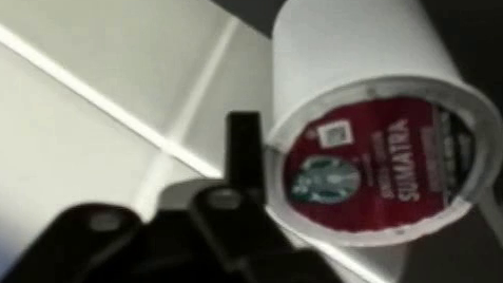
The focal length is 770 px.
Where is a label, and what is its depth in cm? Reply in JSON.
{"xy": [380, 157], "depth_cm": 15.5}
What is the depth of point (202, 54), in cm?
38.4
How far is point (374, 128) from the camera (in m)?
0.152
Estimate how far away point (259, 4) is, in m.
0.228
